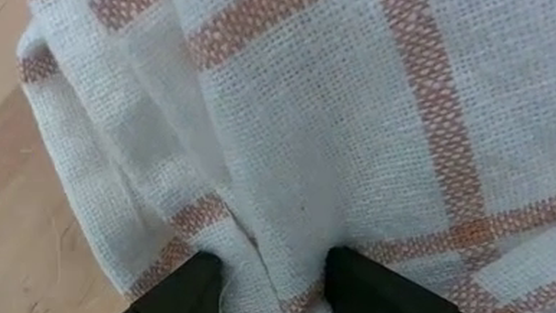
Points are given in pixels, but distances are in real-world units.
Operator: Now find how far the spot at (87, 256) is from the spot at (447, 78).
Robot: 8.3 cm
Operator: Now find how far the spot at (352, 117) is from the spot at (79, 270).
Robot: 6.7 cm
Operator: Now find how far the spot at (108, 90) is from the spot at (48, 58).
Robot: 1.4 cm
